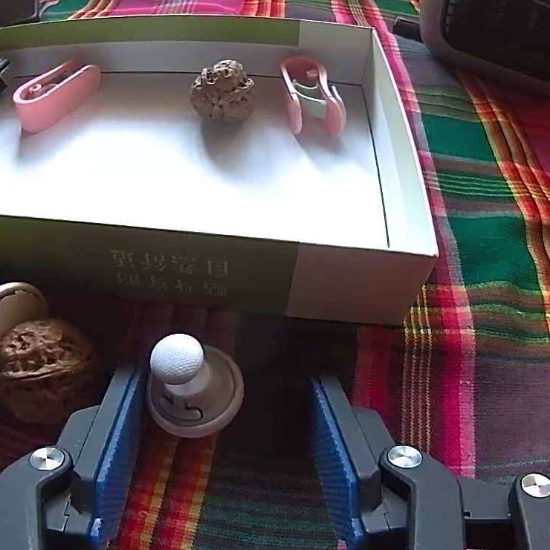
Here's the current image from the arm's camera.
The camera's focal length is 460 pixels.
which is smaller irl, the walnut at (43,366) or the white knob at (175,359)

The white knob

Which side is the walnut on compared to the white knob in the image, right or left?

Left

